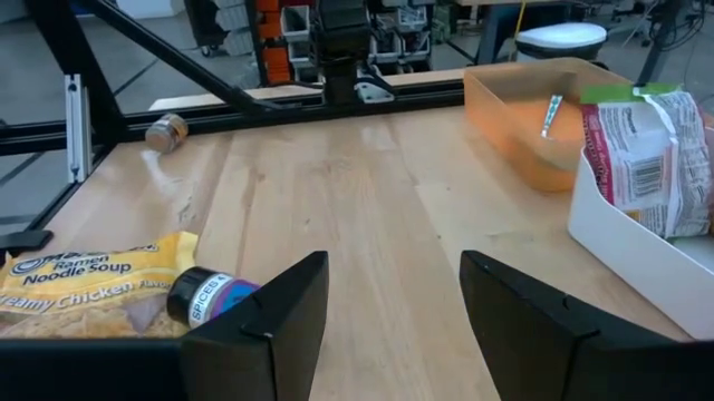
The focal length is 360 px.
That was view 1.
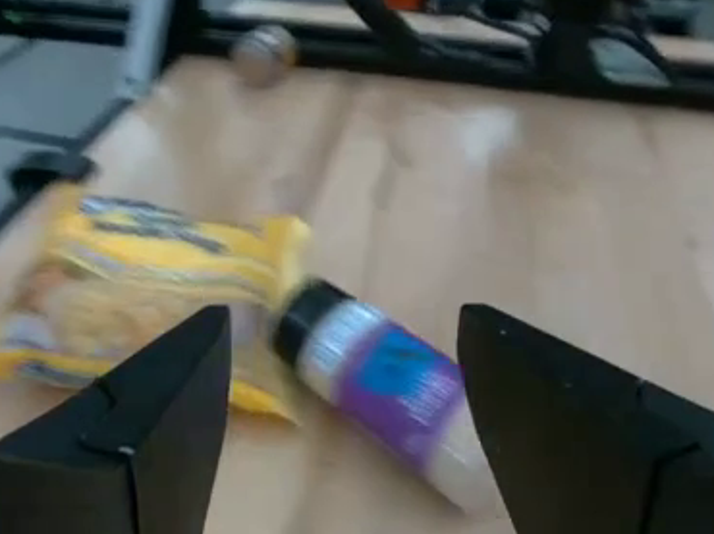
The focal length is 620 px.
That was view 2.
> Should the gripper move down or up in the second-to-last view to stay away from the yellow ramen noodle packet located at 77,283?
Up.
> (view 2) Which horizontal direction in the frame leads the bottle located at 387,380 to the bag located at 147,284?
Left.
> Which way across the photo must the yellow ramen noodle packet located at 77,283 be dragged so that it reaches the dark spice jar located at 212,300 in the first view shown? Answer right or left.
Right.
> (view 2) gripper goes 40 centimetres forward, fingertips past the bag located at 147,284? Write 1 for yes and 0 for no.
1
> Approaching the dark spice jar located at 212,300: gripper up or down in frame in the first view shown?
Down.
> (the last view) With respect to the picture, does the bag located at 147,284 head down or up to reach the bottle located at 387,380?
Down.
